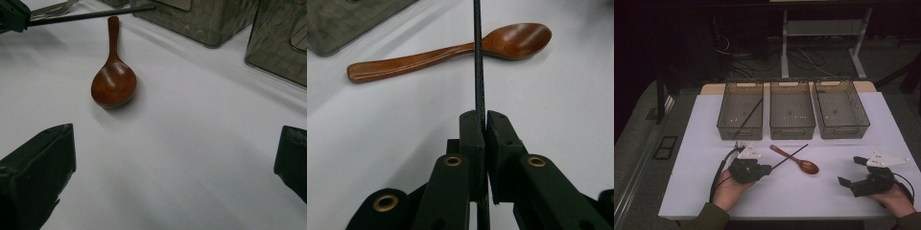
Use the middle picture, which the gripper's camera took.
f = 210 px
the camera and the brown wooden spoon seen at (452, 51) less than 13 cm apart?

No.

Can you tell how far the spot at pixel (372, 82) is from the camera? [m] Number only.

0.164

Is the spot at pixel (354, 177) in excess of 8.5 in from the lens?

No.

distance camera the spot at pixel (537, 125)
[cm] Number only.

16.5

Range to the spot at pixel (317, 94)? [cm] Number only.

15.2

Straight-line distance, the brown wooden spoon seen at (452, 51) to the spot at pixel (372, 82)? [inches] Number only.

2.7

